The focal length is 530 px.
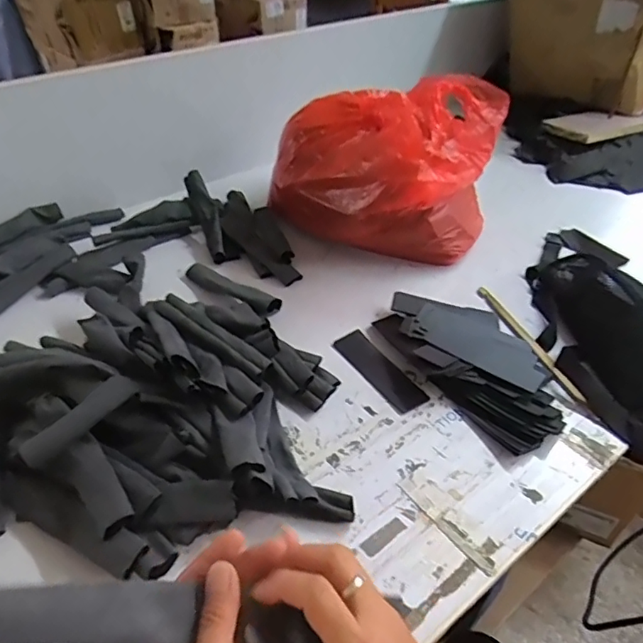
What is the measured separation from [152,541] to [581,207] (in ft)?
3.717

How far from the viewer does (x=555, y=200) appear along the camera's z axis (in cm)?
122.9

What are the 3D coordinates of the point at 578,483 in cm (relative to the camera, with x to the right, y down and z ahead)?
(28.7, 18.1, 59.4)

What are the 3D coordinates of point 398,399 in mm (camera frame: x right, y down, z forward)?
(98, 99, 676)

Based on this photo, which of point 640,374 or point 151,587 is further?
point 640,374

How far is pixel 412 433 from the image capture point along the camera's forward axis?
0.634 meters

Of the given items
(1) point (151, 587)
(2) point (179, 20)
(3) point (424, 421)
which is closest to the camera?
(1) point (151, 587)

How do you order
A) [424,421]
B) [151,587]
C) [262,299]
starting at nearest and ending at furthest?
[151,587], [424,421], [262,299]

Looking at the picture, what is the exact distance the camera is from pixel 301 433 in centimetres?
63.1

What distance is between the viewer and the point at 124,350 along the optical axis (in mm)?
587

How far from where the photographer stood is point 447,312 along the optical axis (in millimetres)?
772

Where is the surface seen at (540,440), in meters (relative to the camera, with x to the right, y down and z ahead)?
(0.252, 0.137, 0.613)

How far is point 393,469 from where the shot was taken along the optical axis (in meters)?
0.597

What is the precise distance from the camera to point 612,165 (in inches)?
45.61

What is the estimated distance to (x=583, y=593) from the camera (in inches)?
47.27

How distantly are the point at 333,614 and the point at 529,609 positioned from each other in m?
1.124

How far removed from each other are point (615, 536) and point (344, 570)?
46.25 inches

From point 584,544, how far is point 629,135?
3.184ft

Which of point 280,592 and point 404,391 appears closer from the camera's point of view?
point 280,592

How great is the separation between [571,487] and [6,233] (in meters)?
0.904

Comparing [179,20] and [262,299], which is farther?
[179,20]

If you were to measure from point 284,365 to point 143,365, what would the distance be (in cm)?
16.1

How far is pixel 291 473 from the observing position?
0.565 m
